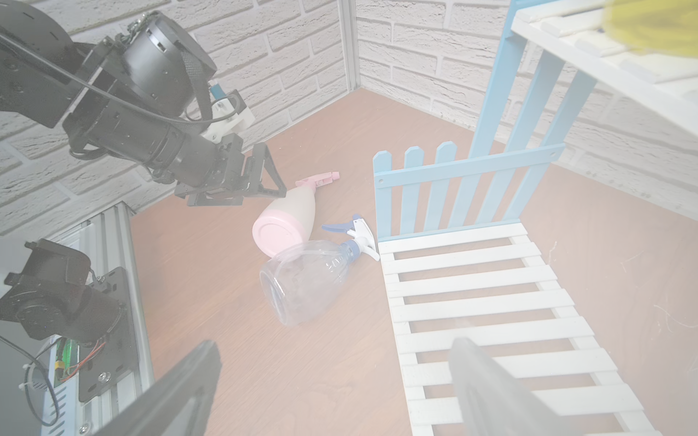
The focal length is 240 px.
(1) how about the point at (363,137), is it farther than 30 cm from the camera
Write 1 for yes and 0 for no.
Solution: 1
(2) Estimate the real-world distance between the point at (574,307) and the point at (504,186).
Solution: 16.1 cm
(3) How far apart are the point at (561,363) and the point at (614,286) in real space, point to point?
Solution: 13.7 cm
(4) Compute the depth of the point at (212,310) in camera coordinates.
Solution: 38.5 cm
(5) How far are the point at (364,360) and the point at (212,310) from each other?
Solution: 24.4 cm
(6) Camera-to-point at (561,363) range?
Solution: 26.5 cm
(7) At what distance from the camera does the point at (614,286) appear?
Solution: 31.3 cm
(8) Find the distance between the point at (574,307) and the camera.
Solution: 30.4 cm
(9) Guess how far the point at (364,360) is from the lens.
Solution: 30.7 cm
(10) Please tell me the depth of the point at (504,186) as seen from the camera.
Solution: 32.2 cm
